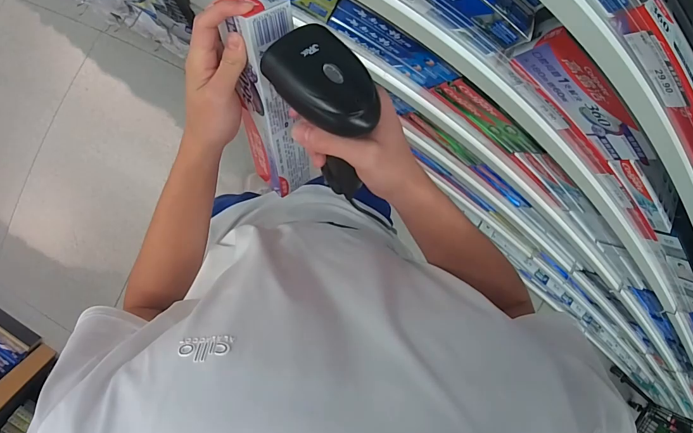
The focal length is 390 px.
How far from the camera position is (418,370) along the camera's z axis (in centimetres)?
21.3

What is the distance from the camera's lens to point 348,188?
0.386 meters

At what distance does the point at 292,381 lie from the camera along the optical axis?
7.84 inches

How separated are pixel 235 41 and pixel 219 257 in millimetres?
222

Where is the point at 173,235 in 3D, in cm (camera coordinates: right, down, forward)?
(-17.7, 1.9, 37.2)

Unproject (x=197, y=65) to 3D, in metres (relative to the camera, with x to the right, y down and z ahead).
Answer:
(-0.114, -0.124, 0.283)

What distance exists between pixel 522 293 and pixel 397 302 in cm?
20.8

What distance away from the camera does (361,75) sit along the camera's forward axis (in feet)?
0.891

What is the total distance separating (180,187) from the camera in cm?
34.8

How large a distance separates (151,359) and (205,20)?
0.823ft

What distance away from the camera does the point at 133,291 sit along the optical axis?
0.378 m

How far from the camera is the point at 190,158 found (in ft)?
1.098

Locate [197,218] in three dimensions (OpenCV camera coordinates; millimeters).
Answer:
(-152, 1, 382)

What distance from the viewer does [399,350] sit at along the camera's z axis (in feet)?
0.750

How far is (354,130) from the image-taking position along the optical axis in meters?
0.278
